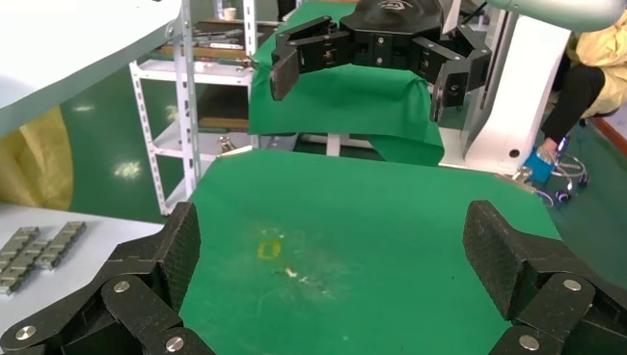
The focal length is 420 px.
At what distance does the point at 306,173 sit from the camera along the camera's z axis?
74.9cm

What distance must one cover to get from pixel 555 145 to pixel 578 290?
1.96 metres

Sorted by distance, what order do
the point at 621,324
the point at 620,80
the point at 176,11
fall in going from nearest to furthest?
1. the point at 621,324
2. the point at 176,11
3. the point at 620,80

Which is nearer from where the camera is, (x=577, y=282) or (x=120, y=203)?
(x=577, y=282)

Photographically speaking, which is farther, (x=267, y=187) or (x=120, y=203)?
(x=120, y=203)

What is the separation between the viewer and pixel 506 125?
1.77m

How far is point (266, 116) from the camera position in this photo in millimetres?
1383

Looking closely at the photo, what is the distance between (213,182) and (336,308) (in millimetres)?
317

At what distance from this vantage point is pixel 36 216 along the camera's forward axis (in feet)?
2.44

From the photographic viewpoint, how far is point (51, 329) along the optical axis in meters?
0.09

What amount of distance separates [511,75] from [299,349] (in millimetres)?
1568

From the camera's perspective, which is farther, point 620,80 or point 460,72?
point 620,80

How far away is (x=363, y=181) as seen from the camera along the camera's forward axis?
2.417 ft

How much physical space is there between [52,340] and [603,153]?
3.17m

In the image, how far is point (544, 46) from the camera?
160.9 centimetres

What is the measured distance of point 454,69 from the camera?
0.26 metres

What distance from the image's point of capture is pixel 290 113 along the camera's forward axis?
1371 mm

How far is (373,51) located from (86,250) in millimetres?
600

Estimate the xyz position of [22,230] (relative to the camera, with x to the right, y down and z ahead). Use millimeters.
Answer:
(-499, 90, 697)

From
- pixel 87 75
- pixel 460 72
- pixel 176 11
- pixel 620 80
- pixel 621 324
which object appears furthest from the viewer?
pixel 620 80

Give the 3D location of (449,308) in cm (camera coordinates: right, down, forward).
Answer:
(16.6, 16.0, 51.3)

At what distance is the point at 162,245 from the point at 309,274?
0.43 meters

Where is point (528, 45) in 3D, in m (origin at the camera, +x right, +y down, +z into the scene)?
(0.811, -0.499, 1.615)
